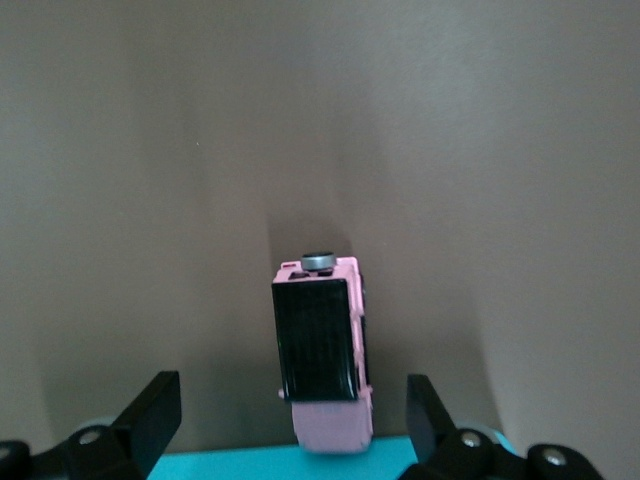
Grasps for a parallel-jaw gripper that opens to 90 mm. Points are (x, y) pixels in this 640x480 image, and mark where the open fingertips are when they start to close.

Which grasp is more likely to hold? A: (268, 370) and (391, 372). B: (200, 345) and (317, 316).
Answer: A

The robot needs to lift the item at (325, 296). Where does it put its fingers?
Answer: [[274, 353], [379, 343]]

